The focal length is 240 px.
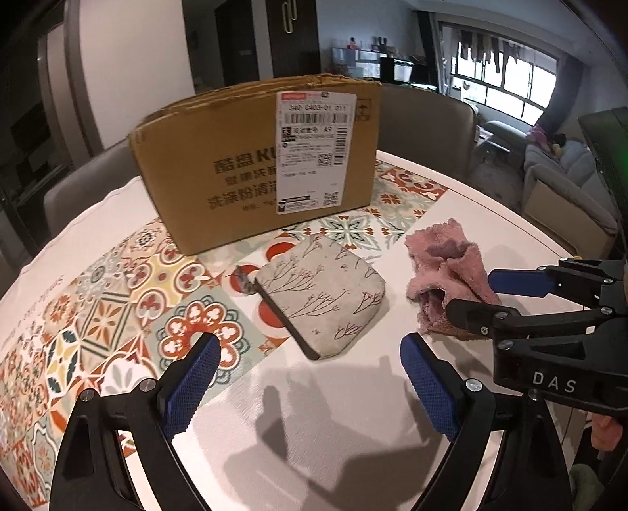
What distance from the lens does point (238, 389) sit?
14.7cm

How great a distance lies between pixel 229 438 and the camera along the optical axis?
12.1 cm

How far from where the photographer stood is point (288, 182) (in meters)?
0.230

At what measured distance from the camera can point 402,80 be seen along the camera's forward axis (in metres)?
2.960

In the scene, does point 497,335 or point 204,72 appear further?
point 204,72

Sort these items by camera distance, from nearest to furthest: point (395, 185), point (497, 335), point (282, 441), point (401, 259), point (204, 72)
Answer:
point (497, 335) → point (282, 441) → point (401, 259) → point (395, 185) → point (204, 72)

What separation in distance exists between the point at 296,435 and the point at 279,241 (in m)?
0.186

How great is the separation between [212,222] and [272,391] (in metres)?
0.167

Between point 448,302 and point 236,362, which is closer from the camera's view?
point 448,302

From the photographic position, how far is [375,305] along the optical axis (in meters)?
0.171

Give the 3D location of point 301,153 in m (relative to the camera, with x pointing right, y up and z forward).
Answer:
(-0.011, 0.095, 0.213)

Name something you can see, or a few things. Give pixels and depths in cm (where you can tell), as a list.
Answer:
- tiled-pattern mat (95, 316)
- grey pouch (322, 301): 18.3 cm
- crumpled pink fluffy cloth (443, 271): 17.1 cm
- open cardboard box (257, 161): 20.3 cm
- sofa (562, 186)

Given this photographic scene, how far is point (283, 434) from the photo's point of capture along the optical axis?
125mm

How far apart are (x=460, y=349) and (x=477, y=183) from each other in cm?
236.5

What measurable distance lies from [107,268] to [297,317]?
0.920 feet

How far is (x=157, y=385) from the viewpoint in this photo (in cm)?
6.4

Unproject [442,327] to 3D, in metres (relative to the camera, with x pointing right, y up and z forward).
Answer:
(0.096, -0.053, 0.159)

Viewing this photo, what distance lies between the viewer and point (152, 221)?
0.312 m
